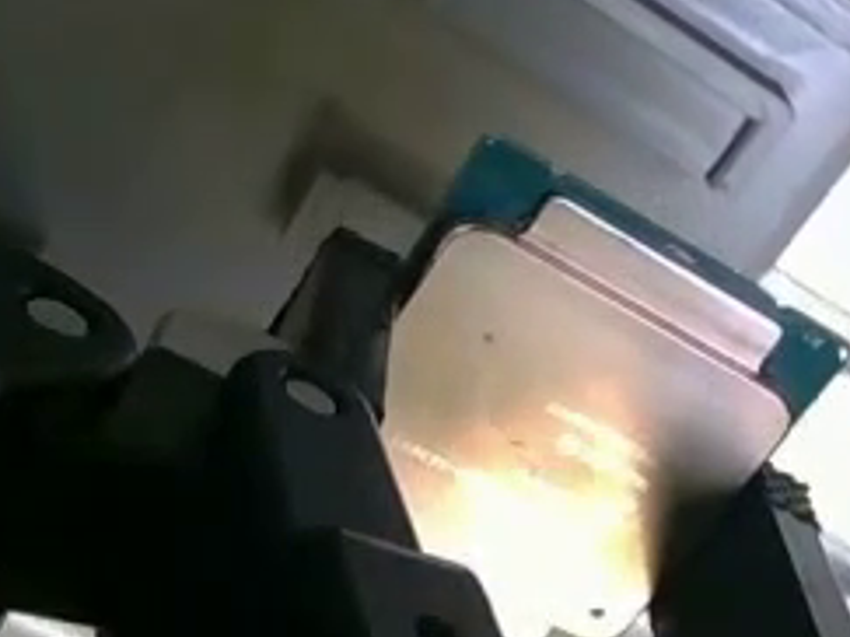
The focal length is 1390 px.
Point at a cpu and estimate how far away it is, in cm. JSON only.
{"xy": [575, 411], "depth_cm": 14.1}
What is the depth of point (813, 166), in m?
0.228
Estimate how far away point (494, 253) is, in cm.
13.2
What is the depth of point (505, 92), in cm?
22.1
